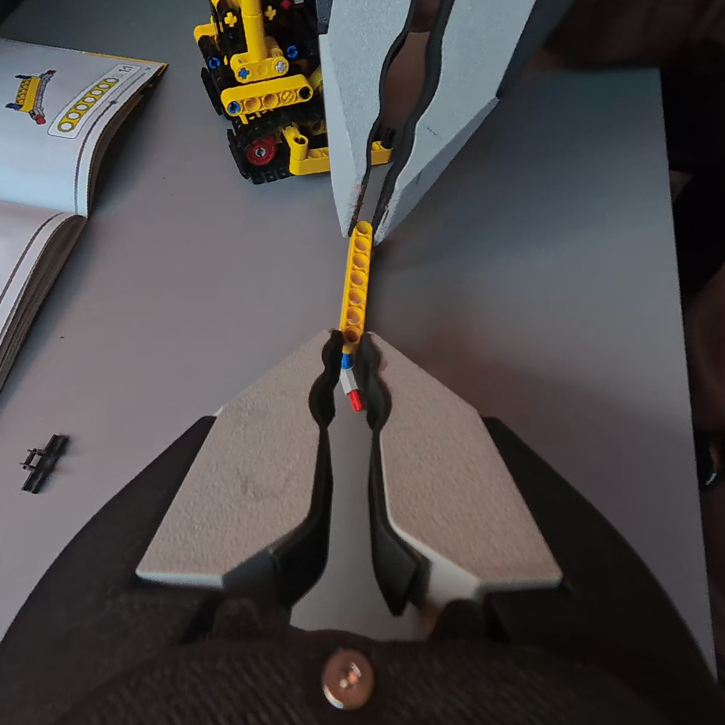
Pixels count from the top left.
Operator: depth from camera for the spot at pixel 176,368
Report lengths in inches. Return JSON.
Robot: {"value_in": 6.8}
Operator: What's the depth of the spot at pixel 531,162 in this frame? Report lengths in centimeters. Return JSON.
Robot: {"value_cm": 24.0}
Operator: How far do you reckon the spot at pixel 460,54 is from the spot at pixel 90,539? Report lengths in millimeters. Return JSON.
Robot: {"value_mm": 167}
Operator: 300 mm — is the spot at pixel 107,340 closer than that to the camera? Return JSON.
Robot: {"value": true}
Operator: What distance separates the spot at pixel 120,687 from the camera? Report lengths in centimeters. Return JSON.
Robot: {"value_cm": 4.7}
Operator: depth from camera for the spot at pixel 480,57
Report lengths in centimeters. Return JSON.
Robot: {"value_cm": 14.5}
